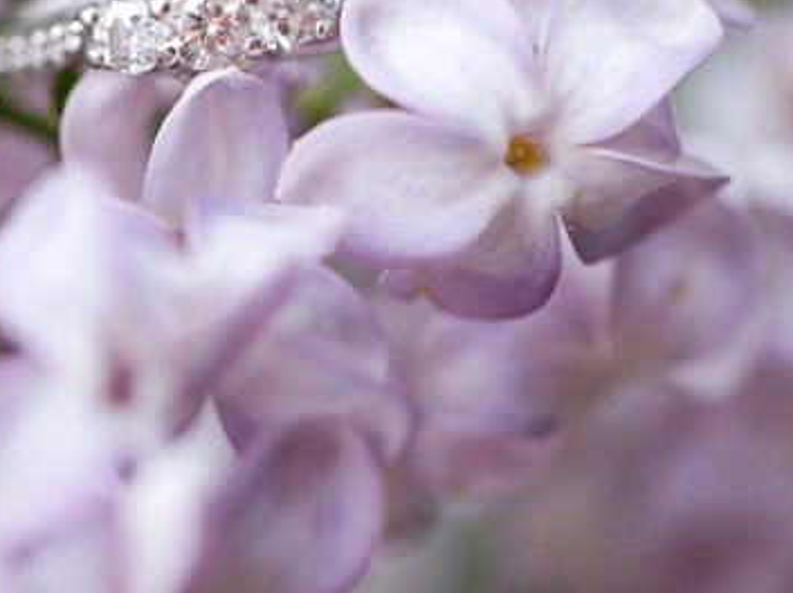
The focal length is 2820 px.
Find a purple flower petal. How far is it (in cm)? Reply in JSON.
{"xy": [398, 185], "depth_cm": 12.7}
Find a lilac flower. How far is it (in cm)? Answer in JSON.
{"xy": [506, 133], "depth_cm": 12.9}
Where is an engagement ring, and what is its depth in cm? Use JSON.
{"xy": [174, 16], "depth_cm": 14.0}
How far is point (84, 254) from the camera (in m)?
0.12
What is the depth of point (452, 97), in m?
0.13
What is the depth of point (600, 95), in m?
0.13
